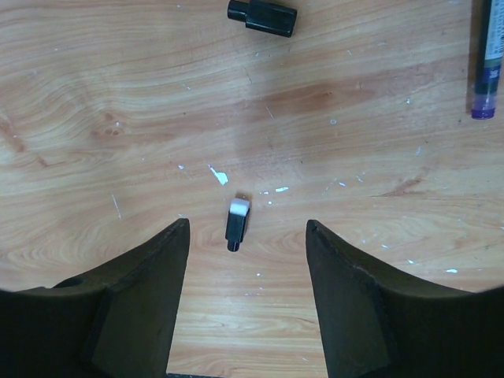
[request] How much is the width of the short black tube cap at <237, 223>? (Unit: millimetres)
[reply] 13 mm
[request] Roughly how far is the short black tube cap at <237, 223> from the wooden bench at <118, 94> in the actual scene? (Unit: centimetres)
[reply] 11.4 cm
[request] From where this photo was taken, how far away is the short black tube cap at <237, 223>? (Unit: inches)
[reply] 8.2 in
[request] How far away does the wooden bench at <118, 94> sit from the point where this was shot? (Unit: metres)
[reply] 0.196 m
